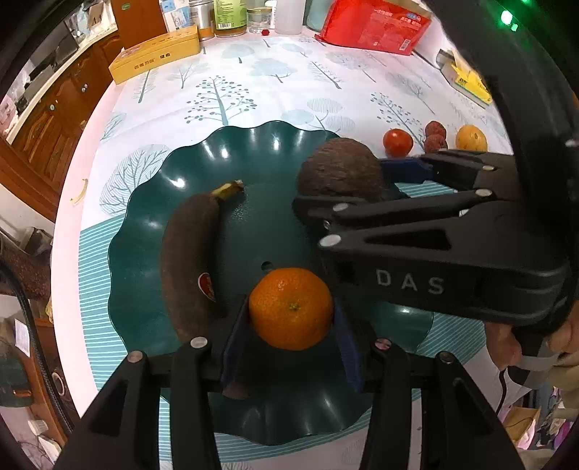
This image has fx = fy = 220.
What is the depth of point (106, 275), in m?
0.14
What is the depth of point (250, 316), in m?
0.11
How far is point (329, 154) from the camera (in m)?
0.13
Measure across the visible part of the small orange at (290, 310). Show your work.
True size ~ 4.3 cm
Opposite edges: (290, 267), (290, 350)
Apparent size = 350 - 267 = 83 px
